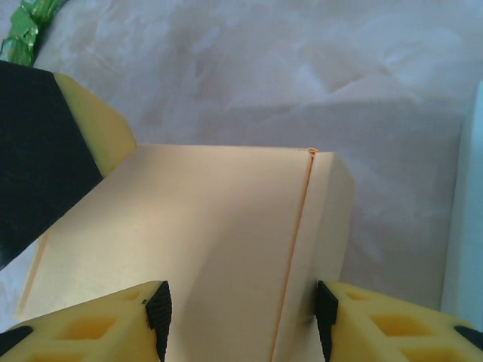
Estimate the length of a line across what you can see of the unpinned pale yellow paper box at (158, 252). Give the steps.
Real size ~ 14.3 cm
Edge pixels: (38, 249), (342, 258)
Apparent size = sqrt((342 - 38)**2 + (258 - 249)**2) = 304 px
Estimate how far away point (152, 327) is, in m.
0.078
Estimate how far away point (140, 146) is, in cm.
13.2
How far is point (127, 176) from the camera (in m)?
0.130
